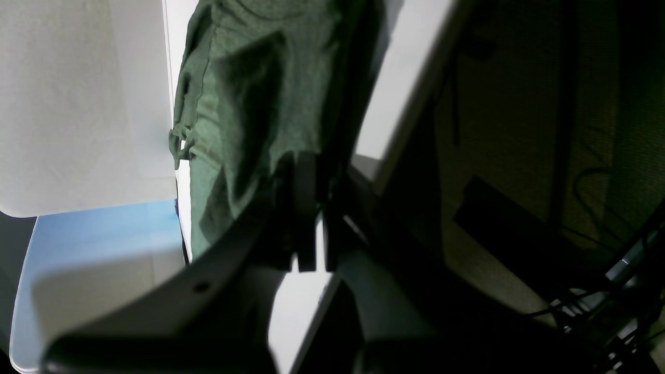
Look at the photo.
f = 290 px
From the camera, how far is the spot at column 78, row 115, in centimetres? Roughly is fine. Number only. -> 67
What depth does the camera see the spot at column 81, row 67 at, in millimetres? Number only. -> 623
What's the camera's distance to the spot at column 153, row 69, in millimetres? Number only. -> 685
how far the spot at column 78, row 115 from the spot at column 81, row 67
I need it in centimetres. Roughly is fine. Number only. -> 11
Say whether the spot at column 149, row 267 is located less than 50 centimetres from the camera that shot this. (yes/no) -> no
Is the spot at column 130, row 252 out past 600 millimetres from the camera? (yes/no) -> yes
